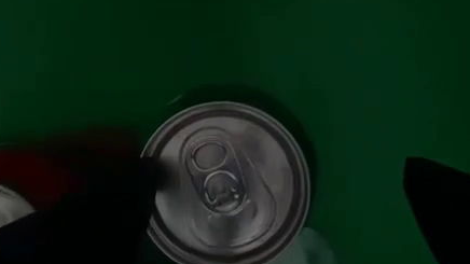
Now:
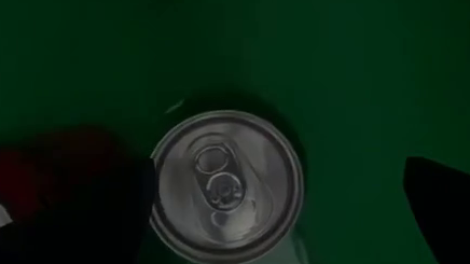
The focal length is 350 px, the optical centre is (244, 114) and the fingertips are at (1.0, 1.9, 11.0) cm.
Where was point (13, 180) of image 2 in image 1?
[42, 180]
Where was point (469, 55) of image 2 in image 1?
out of view
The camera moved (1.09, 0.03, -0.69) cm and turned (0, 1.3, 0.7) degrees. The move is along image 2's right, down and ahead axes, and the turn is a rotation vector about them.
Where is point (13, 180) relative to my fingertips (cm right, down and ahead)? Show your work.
Match in image 1: (42, 180)
Lens distortion: small
With the camera's turn undone = (42, 180) rotated by (0, -1.3, -0.7) degrees = (32, 183)
Shift in x = 32 − 13 = 19 px
Pixels from centre = 32 − 244 = -212 px
Depth = (focal length × move right − pixels from centre × move ahead) ÷ shift = (350 × 1.09 − (-212) × (-0.69)) ÷ 19 = (381.5 − 146.28) ÷ 19 = 235.22 ÷ 19 = 12.4 cm
Right of the camera = (x − centre x) × depth ÷ focal length = (13 − 244) × 12.4 ÷ 350 = -8.2 cm
Down from the camera = (y − centre y) × depth ÷ focal length = (180 − 114) × 12.4 ÷ 350 = 2.3 cm
Offset = (right, down, depth) − fingertips = (-8.2, 2.3, 12.4) − (1.0, 1.9, 11.0) = (-9.2, 0.4, 1.4) cm
Would closing now pinch that exact spot? no
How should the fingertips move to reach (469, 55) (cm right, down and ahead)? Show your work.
Match in image 1: out of view, so can't triangulate
Depth by eye ≈ 24.9 cm
Right of the camera ≈ 16.2 cm
Down from the camera ≈ -4.2 cm
Offset = (right, down, depth) − fingertips = (16.2, -4.2, 24.9) − (1.0, 1.9, 11.0) = (15.2, -6.1, 13.9) cm
Would closing now pinch that exact spot? no
